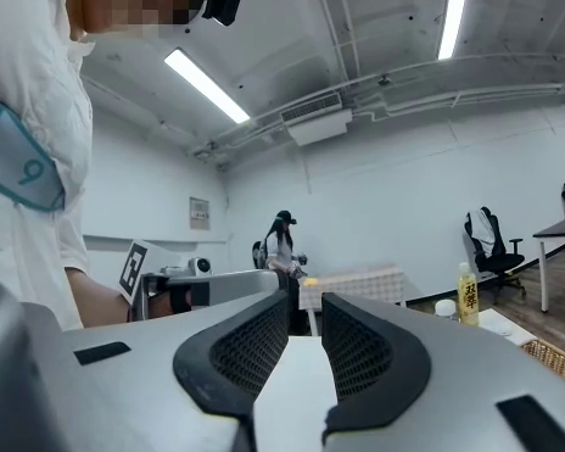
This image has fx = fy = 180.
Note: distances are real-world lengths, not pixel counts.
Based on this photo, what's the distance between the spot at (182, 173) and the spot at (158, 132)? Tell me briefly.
~0.74 m

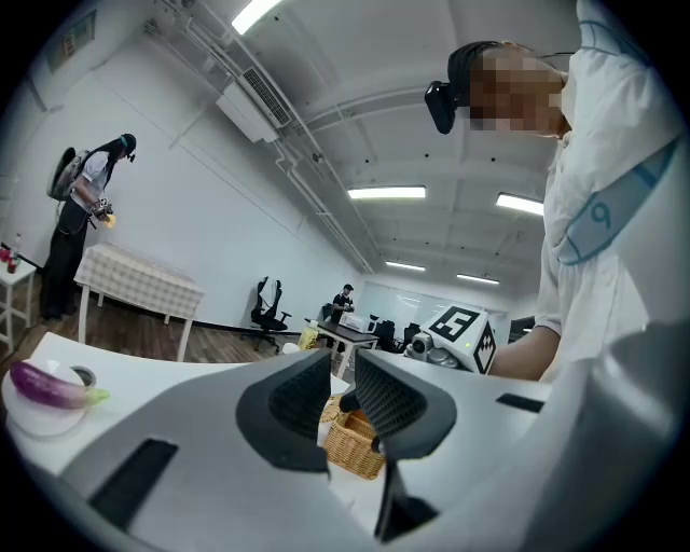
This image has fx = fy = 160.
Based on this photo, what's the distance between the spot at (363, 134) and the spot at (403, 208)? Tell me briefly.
~2.05 m

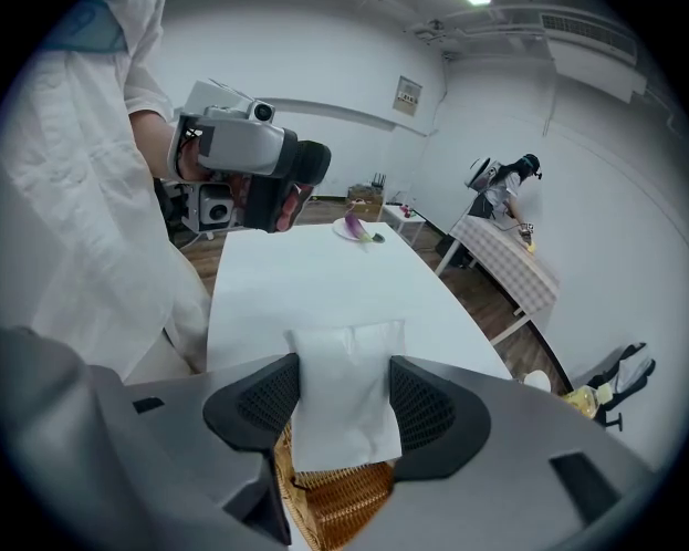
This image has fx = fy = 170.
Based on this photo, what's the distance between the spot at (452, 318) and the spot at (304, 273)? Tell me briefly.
~0.39 m

